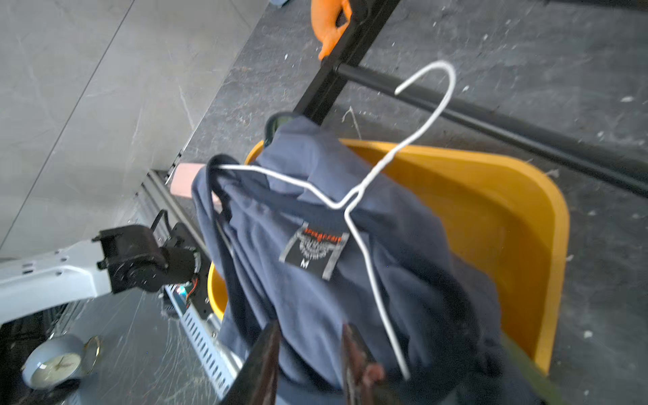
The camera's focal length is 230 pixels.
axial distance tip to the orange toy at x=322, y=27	41 centimetres
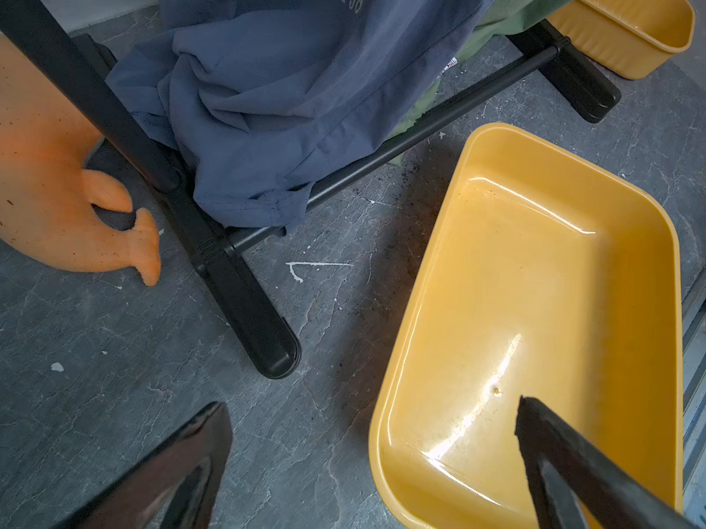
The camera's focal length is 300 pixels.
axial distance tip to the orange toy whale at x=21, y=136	18 centimetres
